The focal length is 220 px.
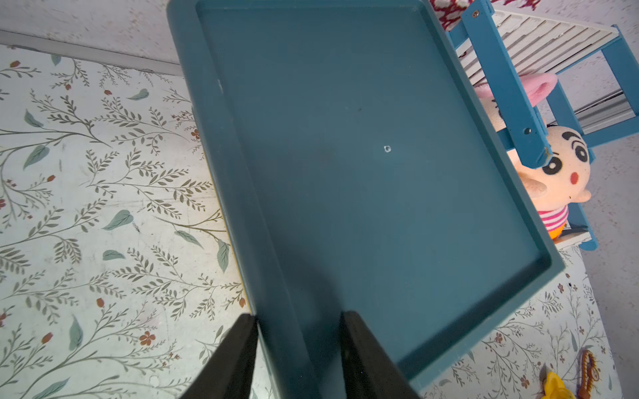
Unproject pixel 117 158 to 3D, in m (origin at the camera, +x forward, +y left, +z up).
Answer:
(0.285, 0.237, 0.047)

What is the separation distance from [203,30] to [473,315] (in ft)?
0.644

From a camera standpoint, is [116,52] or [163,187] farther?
[116,52]

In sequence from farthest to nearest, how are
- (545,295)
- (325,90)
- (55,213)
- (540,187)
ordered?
1. (545,295)
2. (540,187)
3. (55,213)
4. (325,90)

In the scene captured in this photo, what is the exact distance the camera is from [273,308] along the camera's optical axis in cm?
8.5

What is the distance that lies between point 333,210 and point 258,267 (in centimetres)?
4.4

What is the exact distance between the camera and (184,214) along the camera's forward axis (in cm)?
29.3

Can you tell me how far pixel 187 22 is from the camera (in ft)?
0.358

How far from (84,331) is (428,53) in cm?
40.4

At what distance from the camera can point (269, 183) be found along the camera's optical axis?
4.07 inches

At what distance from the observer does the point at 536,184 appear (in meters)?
0.278

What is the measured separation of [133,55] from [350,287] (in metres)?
0.431

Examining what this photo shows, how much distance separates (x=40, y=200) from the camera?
253mm

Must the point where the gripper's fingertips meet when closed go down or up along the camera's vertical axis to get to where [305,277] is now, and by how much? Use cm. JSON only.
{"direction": "up", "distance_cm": 1.9}

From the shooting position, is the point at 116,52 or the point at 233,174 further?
the point at 116,52

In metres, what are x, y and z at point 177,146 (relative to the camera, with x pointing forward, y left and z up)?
(0.311, 0.175, 0.067)

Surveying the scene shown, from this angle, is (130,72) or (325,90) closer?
(325,90)

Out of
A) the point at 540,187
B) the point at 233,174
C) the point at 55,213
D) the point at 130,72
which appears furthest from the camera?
the point at 130,72

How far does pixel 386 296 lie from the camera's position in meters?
0.105

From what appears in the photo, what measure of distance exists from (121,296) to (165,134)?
195mm

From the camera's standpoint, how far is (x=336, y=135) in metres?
0.121

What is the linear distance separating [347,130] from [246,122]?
0.177 feet

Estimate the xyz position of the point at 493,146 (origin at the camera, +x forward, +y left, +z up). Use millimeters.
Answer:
(151, -128, 32)

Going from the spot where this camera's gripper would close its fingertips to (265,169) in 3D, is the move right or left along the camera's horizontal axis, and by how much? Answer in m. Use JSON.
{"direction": "left", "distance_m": 0.018}

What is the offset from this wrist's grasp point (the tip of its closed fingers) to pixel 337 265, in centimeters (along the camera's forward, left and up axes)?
(0.7, -1.5, 2.1)

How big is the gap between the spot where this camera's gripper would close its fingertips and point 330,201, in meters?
0.053

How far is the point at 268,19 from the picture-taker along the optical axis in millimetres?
127
